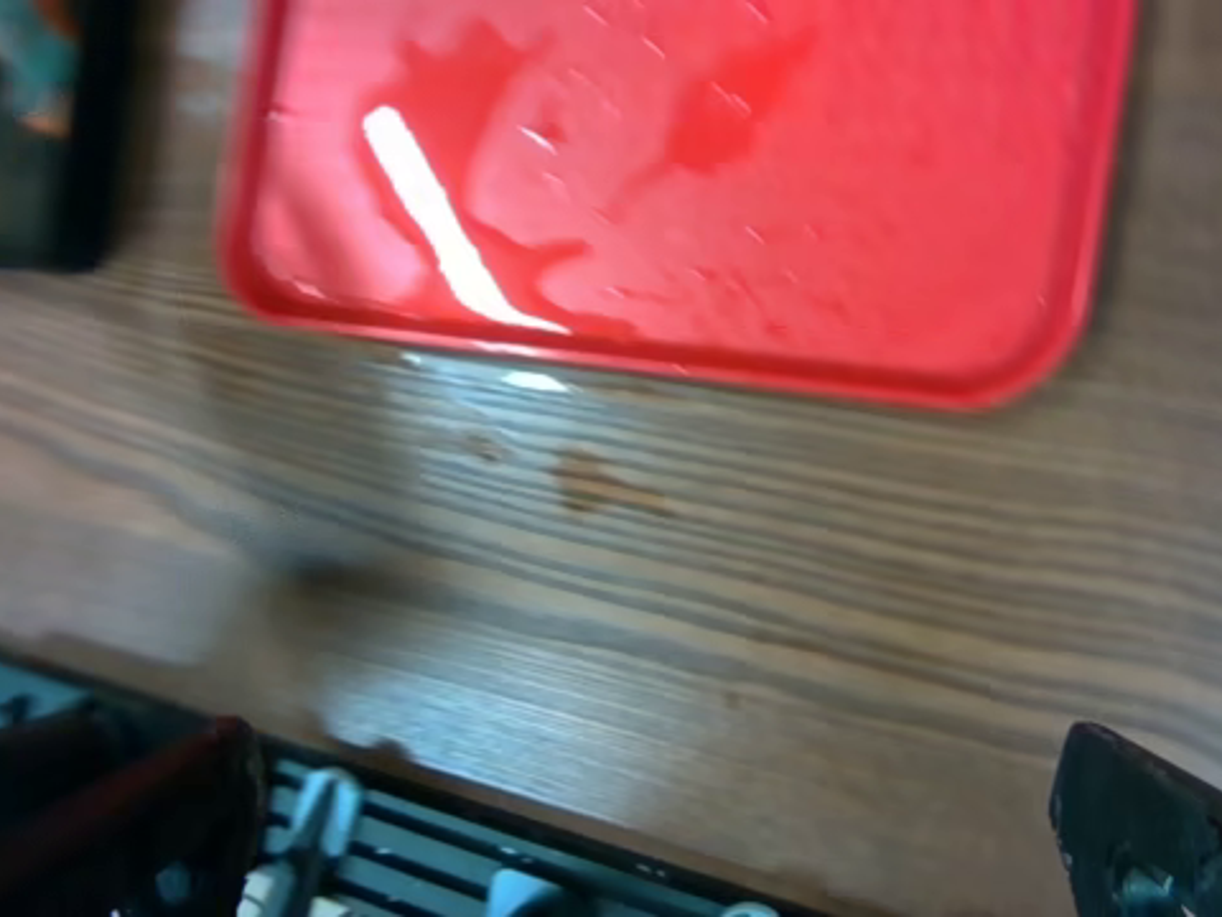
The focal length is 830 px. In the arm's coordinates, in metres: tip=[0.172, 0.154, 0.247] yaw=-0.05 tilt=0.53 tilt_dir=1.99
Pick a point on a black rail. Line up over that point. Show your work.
Black rail: at (490, 854)
Where the gripper would land: (820, 566)
Offset right in the picture ≈ -0.147 m
Offset up in the picture ≈ -0.133 m
Picture right, in the arm's axes = (cos(yaw), sin(yaw)) = (cos(-0.05), sin(-0.05)) = (0.999, -0.050)
Picture up, in the arm's axes = (-sin(yaw), cos(yaw)) = (0.050, 0.999)
Move = offset right * picture right + offset up * picture up = -0.147 * (0.999, -0.050) + (-0.133) * (0.050, 0.999) = (-0.154, -0.126) m
Target = tip + move = (0.172, 0.154) + (-0.154, -0.126) = (0.018, 0.028) m
Length of the move = sqrt((-0.154)^2 + (-0.126)^2) = 0.199 m
Lined up before moving (within 0.02 m)? 0.199 >= 0.02, so no
